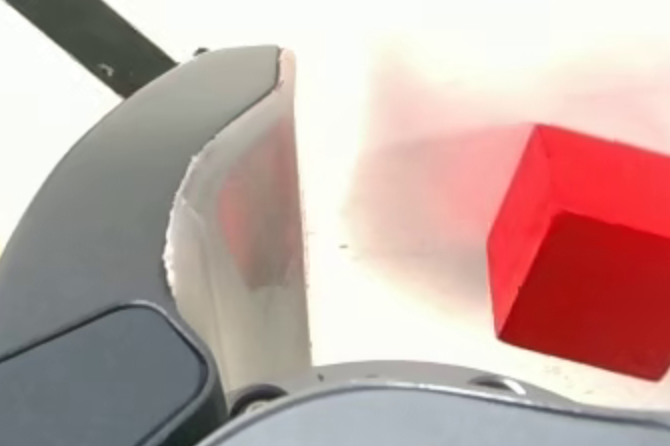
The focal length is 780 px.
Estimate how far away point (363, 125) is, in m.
0.209
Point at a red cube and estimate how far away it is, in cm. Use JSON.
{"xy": [611, 247], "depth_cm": 17.0}
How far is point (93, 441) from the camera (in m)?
0.063
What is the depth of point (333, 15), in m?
0.196
